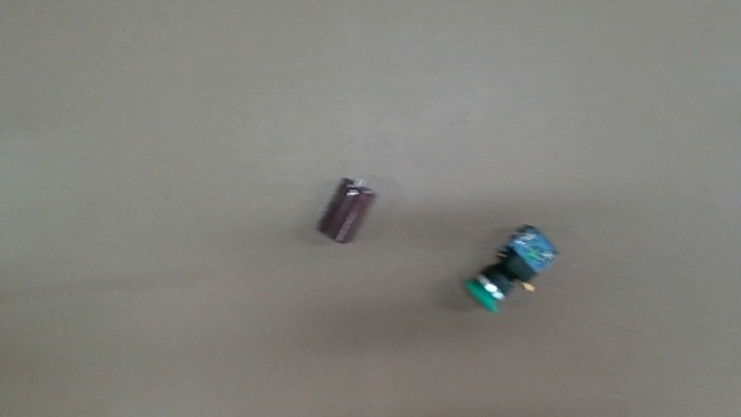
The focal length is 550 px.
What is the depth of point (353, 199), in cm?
46.7
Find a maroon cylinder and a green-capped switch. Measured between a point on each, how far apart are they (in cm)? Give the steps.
Maroon cylinder: at (347, 209), depth ≈ 46.8 cm
Green-capped switch: at (508, 270), depth ≈ 48.0 cm
Gap across the image ≈ 14.8 cm
Depth gap = 48.0 − 46.8 = 1.2 cm
Distance = √(gap across the image² + depth gap²) = √(14.8² + 1.2²) = 14.8 cm
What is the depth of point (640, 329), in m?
0.509
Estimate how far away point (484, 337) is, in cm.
51.2
